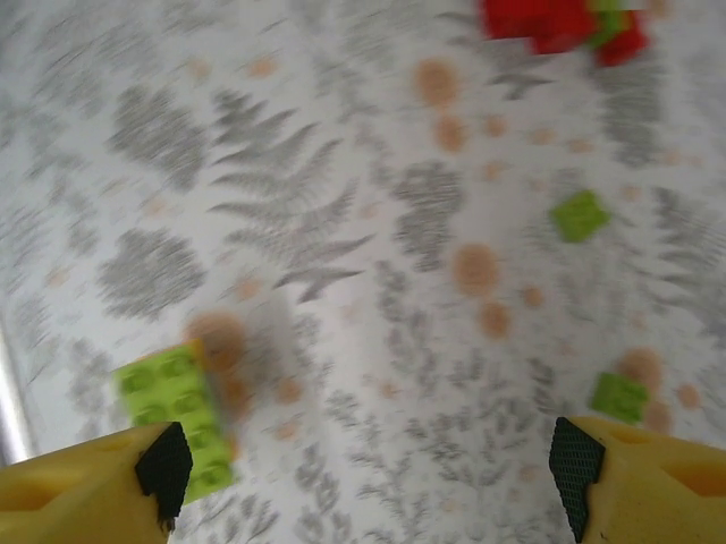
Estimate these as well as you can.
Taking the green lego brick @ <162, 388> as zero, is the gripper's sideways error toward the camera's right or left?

right

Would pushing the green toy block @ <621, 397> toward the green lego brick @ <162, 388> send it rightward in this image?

no

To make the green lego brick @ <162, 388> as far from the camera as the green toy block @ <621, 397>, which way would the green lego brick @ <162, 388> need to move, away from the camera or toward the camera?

away from the camera

